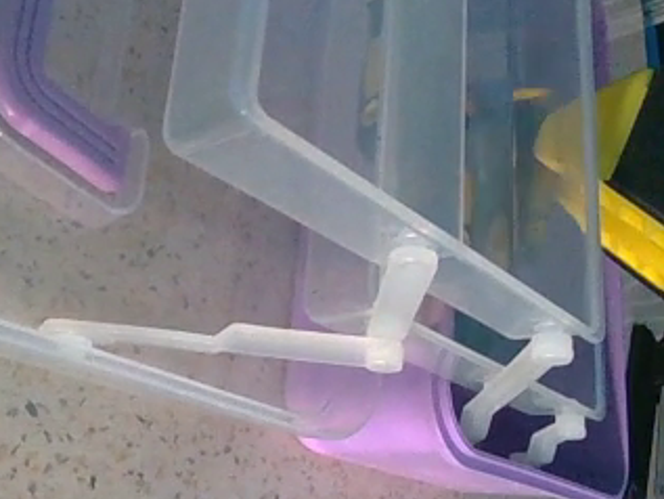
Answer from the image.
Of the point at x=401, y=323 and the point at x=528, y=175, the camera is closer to the point at x=401, y=323.
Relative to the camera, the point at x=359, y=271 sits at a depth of 20 centimetres.
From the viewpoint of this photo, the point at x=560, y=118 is 22 centimetres away.
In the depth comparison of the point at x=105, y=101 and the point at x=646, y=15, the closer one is the point at x=105, y=101.
